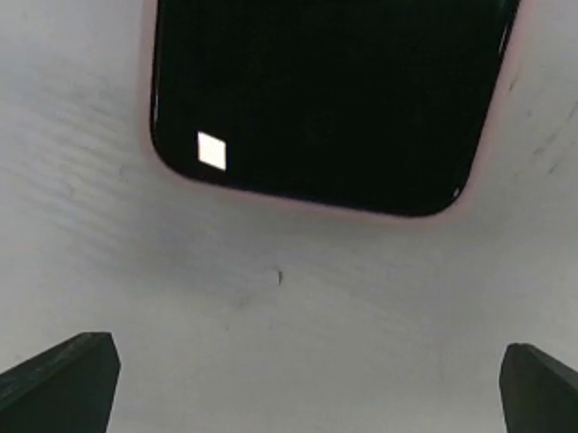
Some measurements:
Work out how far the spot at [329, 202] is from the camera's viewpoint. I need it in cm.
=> 16.8
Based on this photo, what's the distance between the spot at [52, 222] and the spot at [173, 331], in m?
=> 0.040
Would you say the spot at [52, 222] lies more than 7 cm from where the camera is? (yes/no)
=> yes
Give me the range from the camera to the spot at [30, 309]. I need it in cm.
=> 18.7
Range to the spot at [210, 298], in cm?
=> 18.4
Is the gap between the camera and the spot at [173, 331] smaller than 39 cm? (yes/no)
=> yes
